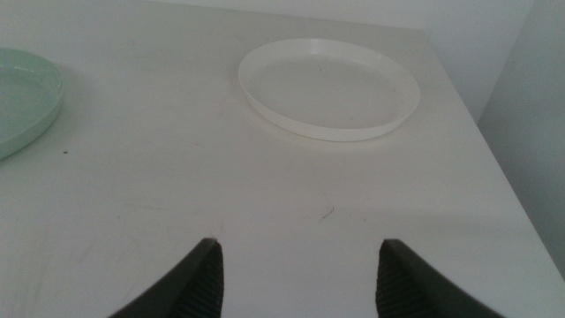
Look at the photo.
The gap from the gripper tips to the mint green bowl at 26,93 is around 36.9 cm.
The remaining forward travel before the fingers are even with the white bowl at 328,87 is 34.1 cm.
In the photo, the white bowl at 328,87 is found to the right of the gripper.
